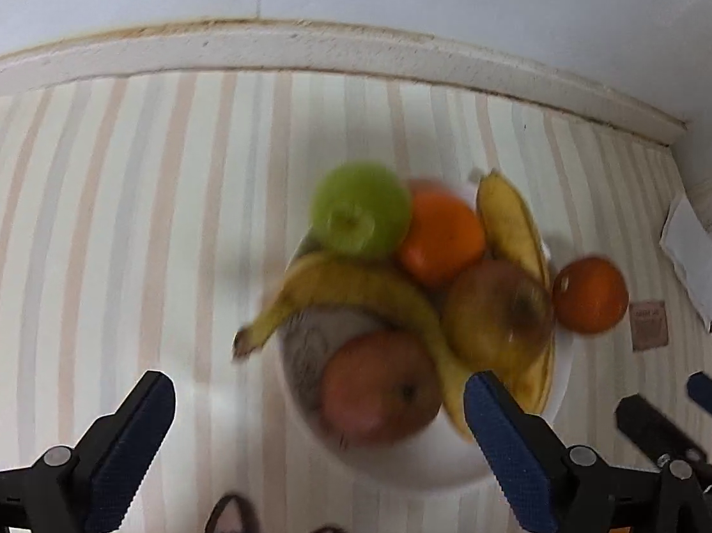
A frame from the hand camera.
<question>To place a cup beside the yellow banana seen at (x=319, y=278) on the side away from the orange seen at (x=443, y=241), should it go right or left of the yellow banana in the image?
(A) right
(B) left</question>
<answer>(B)</answer>
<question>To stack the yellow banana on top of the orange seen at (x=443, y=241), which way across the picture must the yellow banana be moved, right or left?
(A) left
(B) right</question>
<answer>(B)</answer>
